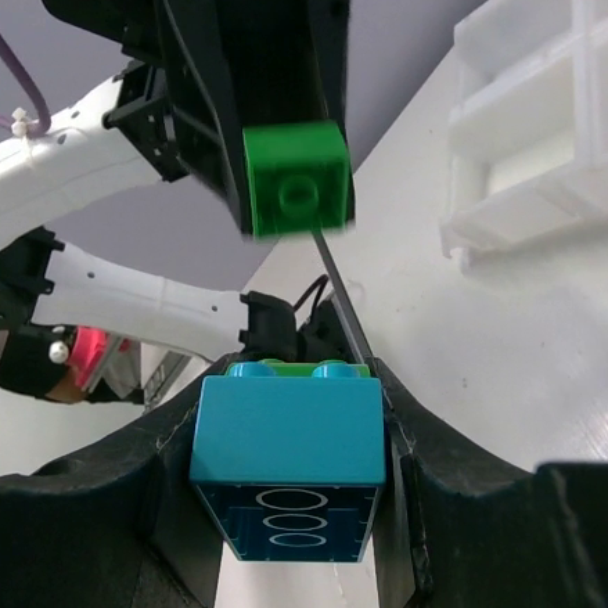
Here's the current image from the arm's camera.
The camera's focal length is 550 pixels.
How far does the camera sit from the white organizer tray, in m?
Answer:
0.391
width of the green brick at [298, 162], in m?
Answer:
0.033
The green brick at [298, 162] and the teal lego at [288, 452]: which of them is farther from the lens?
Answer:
green brick
